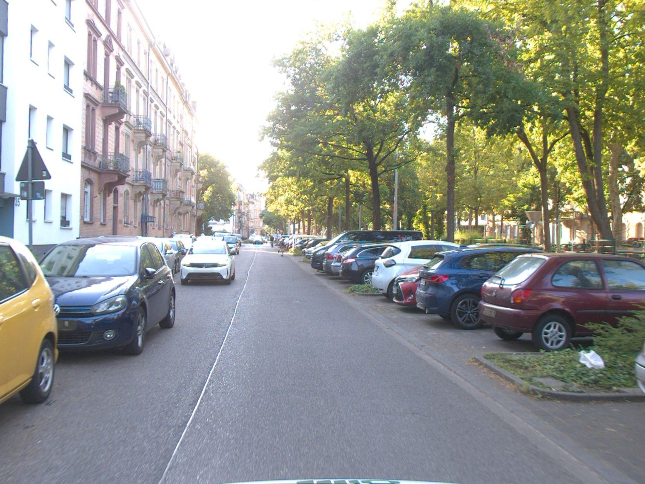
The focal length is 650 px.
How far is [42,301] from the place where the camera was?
5914 millimetres

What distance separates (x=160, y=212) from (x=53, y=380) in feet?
179

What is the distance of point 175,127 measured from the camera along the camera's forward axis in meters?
67.6

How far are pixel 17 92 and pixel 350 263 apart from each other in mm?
13552

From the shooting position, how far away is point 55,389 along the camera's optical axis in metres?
6.30

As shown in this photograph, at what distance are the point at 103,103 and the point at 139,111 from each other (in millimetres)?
11277

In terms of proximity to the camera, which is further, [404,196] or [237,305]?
[404,196]

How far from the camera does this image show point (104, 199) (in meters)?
38.2

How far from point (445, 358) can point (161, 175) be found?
53.4 m

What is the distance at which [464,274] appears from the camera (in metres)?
11.9

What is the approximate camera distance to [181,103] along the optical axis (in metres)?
71.5

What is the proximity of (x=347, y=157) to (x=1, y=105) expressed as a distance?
19448 mm

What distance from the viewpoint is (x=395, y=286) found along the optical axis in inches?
607

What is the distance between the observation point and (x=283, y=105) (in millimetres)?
30773

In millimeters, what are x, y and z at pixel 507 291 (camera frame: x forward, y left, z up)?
(9698, -2747, -694)

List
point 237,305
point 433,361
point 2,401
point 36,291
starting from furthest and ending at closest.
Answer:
point 237,305, point 433,361, point 36,291, point 2,401

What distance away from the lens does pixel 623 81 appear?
70.0 ft

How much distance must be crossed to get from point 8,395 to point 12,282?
3.22ft

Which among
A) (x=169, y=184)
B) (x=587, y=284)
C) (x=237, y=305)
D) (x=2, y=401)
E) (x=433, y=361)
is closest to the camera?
(x=2, y=401)

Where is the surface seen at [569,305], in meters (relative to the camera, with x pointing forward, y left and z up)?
(9.30, -3.50, -0.87)

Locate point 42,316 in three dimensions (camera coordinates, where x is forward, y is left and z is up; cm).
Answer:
(586, 253, -64)

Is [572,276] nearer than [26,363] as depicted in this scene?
No

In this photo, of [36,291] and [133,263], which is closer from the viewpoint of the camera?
[36,291]
